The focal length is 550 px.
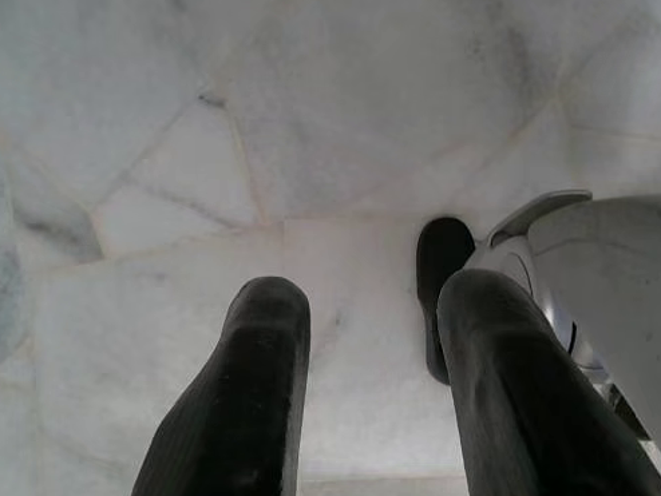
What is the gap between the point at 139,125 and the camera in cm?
65.5

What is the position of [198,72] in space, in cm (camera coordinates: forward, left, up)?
(64.7, 15.5, 20.6)

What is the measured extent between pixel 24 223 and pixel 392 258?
449 mm

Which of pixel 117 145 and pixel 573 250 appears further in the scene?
pixel 117 145

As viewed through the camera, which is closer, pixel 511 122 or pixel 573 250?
pixel 573 250

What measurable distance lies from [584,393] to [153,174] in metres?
0.648

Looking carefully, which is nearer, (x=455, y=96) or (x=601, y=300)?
(x=601, y=300)

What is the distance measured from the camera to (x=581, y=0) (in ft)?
2.049

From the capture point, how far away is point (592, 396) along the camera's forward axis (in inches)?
2.59

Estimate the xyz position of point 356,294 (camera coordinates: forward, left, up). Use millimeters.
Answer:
(645, -31, -55)

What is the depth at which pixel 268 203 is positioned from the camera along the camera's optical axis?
649 millimetres

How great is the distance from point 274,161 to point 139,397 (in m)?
0.335

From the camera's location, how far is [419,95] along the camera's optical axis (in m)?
0.634

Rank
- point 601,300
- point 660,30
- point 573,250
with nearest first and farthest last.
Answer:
point 601,300
point 573,250
point 660,30

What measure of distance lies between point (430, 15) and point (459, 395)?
0.625m

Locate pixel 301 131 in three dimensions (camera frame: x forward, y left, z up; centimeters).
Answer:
(64.3, 3.4, 13.7)

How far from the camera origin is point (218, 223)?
0.654 m

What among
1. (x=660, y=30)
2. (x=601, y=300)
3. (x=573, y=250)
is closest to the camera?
(x=601, y=300)

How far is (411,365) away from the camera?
0.644 meters

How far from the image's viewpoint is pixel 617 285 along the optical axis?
0.191 meters

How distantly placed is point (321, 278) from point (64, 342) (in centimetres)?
32.9

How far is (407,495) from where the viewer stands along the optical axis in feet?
2.127

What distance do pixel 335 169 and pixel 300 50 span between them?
0.143 meters
